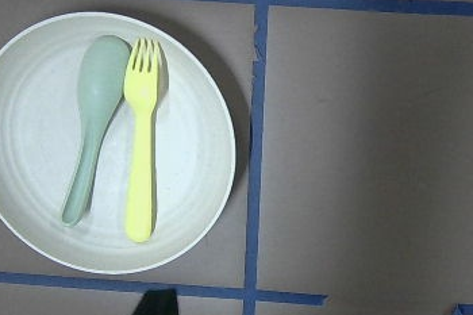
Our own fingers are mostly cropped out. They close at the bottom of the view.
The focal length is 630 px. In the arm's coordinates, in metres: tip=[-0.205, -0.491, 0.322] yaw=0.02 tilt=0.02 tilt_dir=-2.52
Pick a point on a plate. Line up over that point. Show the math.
Plate: pixel (23, 125)
Going straight down, the gripper lands at: (354, 107)
Error right in the picture ~ -0.253 m
Error up in the picture ~ -0.011 m
Picture right, in the arm's axes = (cos(yaw), sin(yaw)) = (cos(0.02), sin(0.02)) = (1.000, 0.020)
Picture up, in the arm's axes = (-sin(yaw), cos(yaw)) = (-0.020, 1.000)
Move = error right * picture right + error up * picture up = -0.253 * (1.000, 0.020) + (-0.011) * (-0.020, 1.000) = (-0.253, -0.016) m
Target = tip + move = (-0.205, -0.491) + (-0.253, -0.016) = (-0.458, -0.507) m
Length of the move = sqrt((-0.253)**2 + (-0.016)**2) = 0.254 m
Lined up to begin with (within 0.02 m)? 0.254 >= 0.02, so no
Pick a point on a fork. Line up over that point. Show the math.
Fork: pixel (143, 64)
Going straight down, the gripper lands at: (354, 107)
Error right in the picture ~ -0.151 m
Error up in the picture ~ 0.036 m
Picture right, in the arm's axes = (cos(yaw), sin(yaw)) = (cos(0.02), sin(0.02)) = (1.000, 0.020)
Picture up, in the arm's axes = (-sin(yaw), cos(yaw)) = (-0.020, 1.000)
Move = error right * picture right + error up * picture up = -0.151 * (1.000, 0.020) + 0.036 * (-0.020, 1.000) = (-0.152, 0.033) m
Target = tip + move = (-0.205, -0.491) + (-0.152, 0.033) = (-0.357, -0.458) m
Length of the move = sqrt((-0.152)**2 + 0.033**2) = 0.156 m
Lined up to begin with (within 0.02 m)? 0.156 >= 0.02, so no
